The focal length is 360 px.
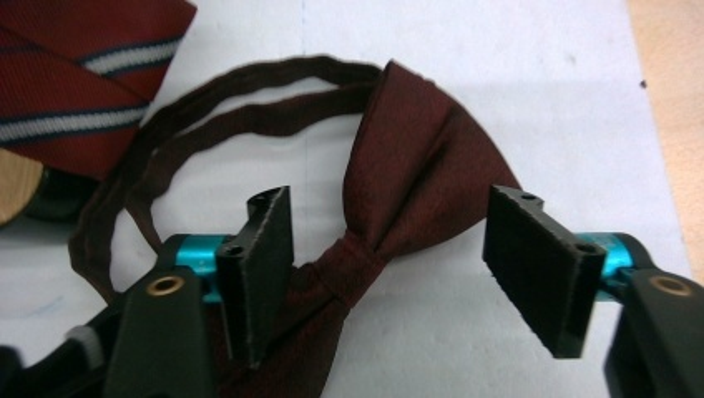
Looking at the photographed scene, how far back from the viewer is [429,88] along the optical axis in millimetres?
107

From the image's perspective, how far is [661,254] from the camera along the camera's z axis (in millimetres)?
114

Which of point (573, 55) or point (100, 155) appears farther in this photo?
point (573, 55)

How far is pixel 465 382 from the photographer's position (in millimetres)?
109

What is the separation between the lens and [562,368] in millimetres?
108

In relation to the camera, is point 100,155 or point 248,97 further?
point 248,97

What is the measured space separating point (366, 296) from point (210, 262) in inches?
2.34

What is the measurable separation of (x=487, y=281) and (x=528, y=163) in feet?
0.142

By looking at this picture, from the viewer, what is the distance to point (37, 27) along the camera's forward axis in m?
0.086

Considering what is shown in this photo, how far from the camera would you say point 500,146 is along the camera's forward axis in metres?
0.126

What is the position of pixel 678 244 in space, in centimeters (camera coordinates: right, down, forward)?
(10.4, 1.5, 11.5)

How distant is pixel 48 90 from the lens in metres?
0.093

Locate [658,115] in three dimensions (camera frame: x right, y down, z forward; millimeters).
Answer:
(125, -34, 147)

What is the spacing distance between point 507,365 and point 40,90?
150 mm

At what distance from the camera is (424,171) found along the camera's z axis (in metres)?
0.108

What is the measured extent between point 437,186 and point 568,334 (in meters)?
0.052

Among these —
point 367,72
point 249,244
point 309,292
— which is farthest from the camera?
point 367,72

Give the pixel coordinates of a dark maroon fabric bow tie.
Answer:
(415, 166)
